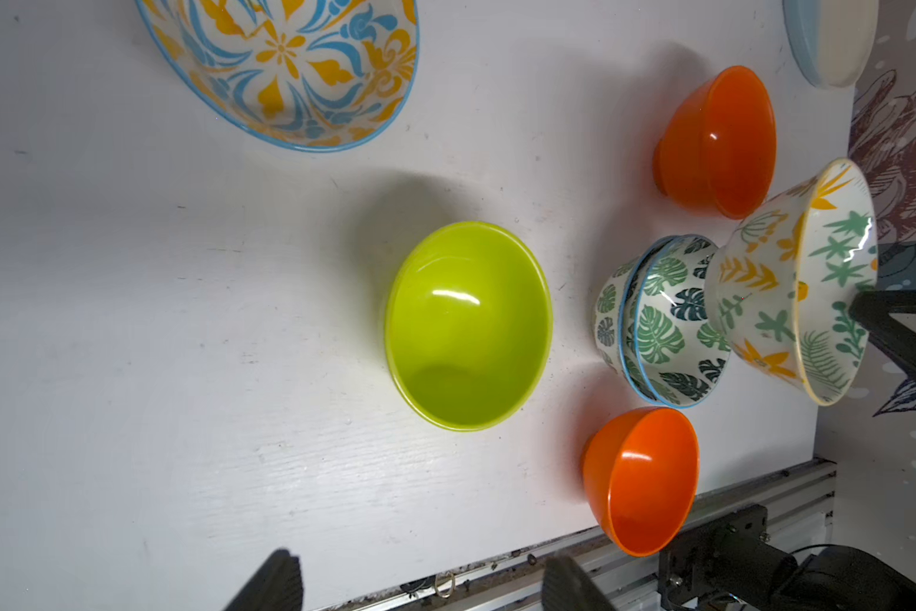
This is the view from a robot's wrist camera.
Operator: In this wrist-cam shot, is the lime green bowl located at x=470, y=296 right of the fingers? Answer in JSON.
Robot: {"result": true}
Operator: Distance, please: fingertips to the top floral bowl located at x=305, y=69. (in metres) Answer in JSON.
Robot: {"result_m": 0.242}
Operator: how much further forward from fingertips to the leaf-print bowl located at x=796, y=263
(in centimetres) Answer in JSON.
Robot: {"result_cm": 12.2}
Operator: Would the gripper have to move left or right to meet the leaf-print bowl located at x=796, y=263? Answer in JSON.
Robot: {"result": "right"}
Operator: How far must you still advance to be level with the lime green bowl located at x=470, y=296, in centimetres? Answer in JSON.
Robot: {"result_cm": 18.7}
